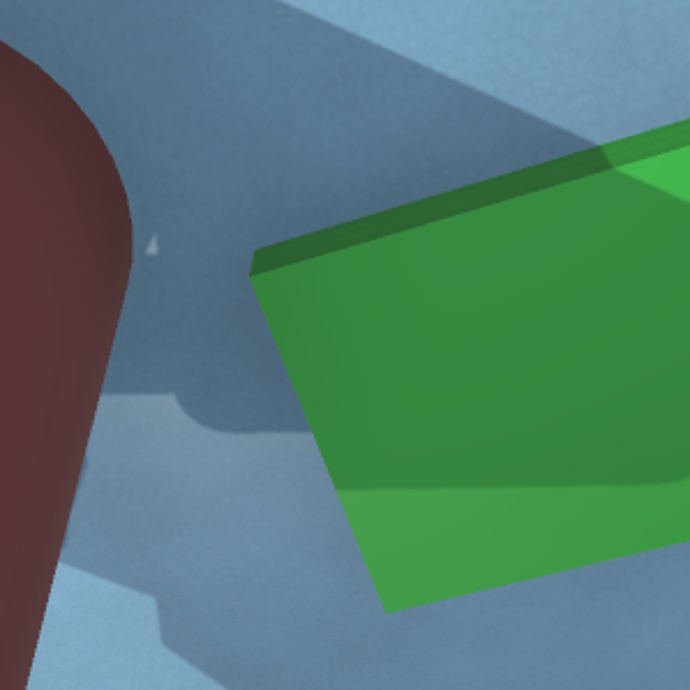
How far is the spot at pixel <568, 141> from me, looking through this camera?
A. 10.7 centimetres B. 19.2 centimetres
A

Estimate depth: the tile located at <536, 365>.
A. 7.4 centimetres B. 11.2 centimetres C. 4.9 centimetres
B

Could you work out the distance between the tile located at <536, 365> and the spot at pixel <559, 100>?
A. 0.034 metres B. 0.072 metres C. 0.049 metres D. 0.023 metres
A

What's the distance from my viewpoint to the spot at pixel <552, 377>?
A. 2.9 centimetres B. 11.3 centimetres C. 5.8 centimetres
B

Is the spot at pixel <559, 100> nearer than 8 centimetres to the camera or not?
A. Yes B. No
B

